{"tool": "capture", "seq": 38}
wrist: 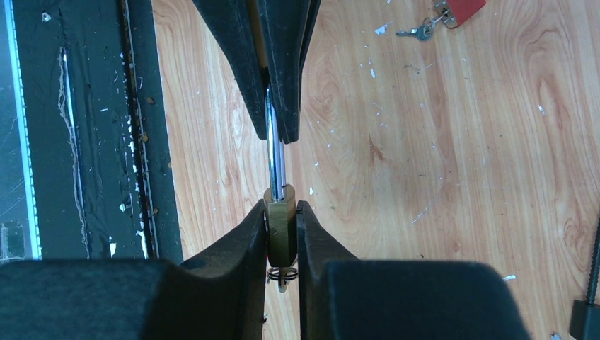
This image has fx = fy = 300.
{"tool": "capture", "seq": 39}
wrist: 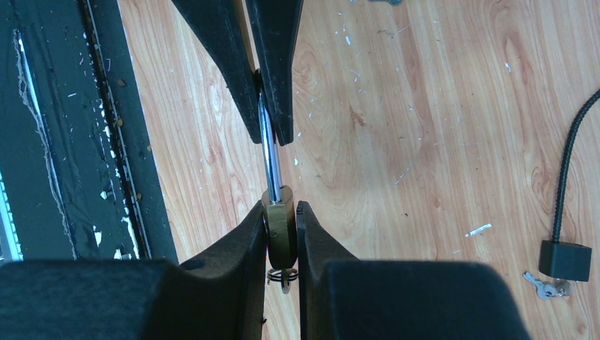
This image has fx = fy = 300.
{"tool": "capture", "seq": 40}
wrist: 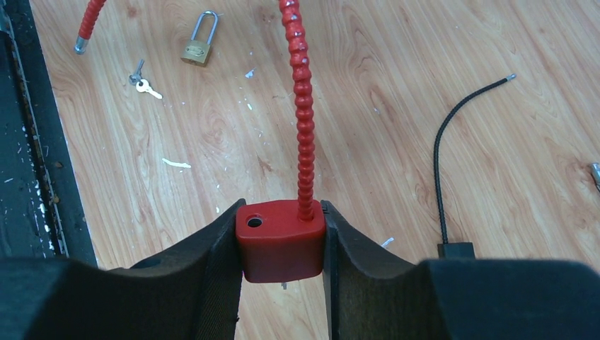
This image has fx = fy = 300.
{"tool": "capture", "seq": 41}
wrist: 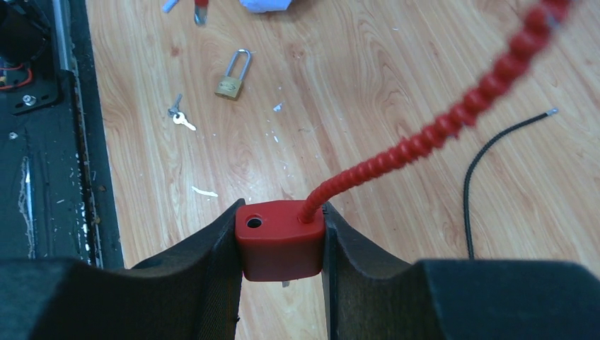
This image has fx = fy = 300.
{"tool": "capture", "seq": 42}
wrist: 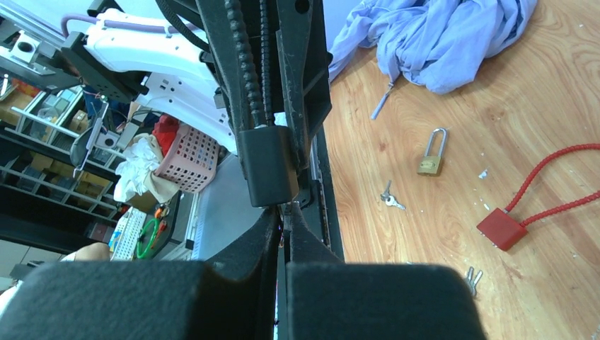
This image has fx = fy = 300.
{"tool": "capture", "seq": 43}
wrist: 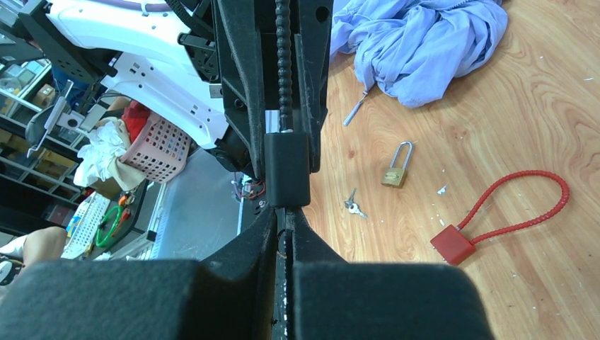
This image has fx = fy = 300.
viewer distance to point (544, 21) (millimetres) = 399
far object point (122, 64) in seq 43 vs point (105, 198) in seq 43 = point (105, 198) in seq 43
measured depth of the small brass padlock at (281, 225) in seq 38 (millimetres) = 114
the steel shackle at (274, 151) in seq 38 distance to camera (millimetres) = 115
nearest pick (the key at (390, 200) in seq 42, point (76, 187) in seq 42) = key at (390, 200) in seq 42
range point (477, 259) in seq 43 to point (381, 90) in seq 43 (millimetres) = 334
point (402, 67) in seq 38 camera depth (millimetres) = 284
